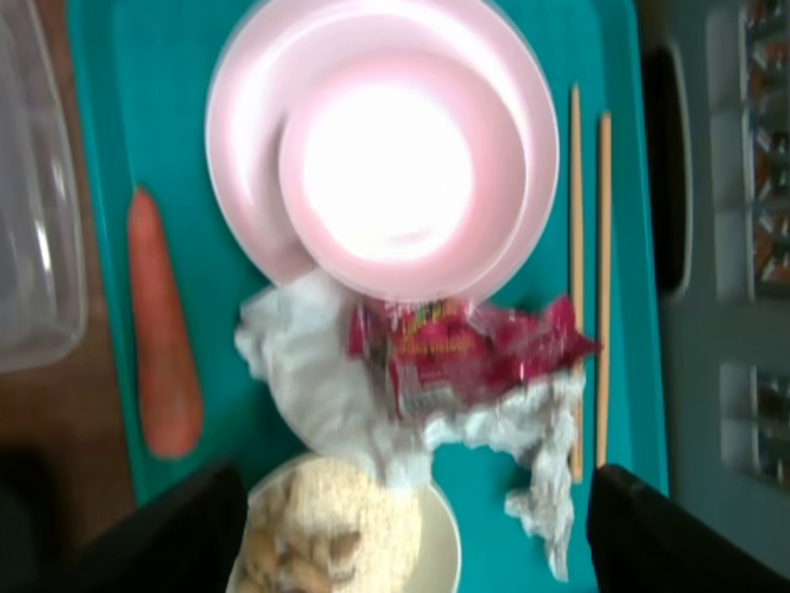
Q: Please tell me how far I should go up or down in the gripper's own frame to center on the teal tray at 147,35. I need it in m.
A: up 0.070 metres
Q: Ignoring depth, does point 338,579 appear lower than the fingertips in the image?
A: yes
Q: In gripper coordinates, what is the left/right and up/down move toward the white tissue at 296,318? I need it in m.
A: left 0.060 metres, down 0.055 metres
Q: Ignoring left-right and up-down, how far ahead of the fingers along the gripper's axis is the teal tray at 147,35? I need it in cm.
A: 22.6 centimetres
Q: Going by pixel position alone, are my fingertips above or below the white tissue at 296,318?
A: below
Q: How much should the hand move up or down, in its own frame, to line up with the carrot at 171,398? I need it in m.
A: down 0.084 metres
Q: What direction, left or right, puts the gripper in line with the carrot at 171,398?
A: left
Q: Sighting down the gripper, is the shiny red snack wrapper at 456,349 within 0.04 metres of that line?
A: no
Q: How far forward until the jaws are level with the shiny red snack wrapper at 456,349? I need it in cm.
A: 17.2 centimetres
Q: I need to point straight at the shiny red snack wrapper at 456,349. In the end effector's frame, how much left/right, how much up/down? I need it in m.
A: right 0.020 metres, down 0.079 metres
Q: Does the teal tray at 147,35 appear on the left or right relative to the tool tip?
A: left
